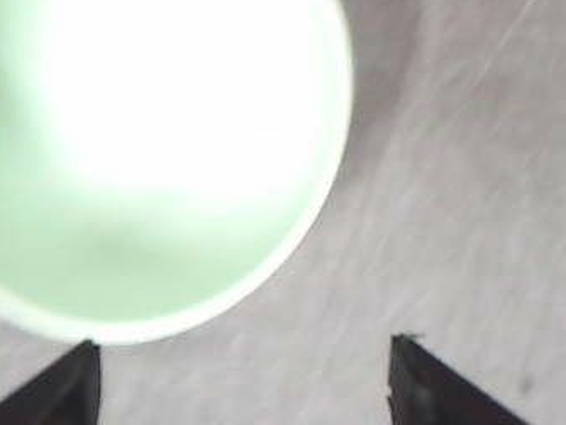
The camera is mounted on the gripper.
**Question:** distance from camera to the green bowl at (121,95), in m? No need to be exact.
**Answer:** The green bowl at (121,95) sits about 0.27m away.

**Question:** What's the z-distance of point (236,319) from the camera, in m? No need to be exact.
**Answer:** Close to 0.26m.

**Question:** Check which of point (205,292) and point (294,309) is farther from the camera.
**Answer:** Point (294,309) is further away.

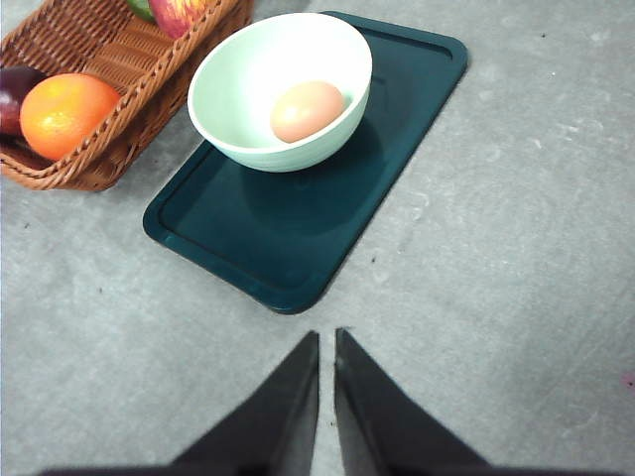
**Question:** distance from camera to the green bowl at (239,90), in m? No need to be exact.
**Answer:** The green bowl at (239,90) sits about 0.35m away.

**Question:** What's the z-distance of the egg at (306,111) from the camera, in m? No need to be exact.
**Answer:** Close to 0.32m.

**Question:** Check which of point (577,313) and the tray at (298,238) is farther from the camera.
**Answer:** The tray at (298,238) is further away.

